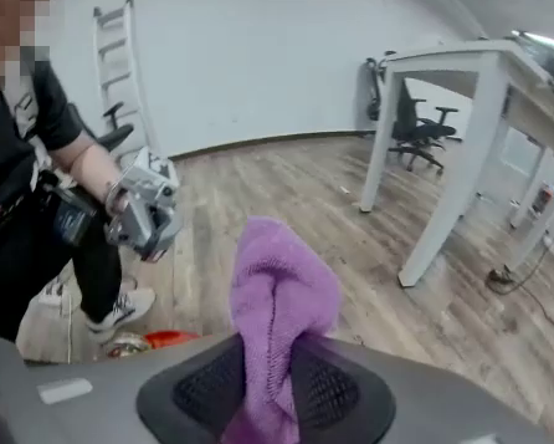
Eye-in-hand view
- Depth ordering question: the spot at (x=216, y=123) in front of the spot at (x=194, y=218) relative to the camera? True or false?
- False.
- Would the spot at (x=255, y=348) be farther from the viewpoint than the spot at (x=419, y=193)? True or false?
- False.
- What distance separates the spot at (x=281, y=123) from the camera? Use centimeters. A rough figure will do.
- Around 227 centimetres.
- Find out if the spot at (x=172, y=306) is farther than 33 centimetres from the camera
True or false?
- True.
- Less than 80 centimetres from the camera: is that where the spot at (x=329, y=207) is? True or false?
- False.
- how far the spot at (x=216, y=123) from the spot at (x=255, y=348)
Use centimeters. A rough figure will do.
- Around 237 centimetres.
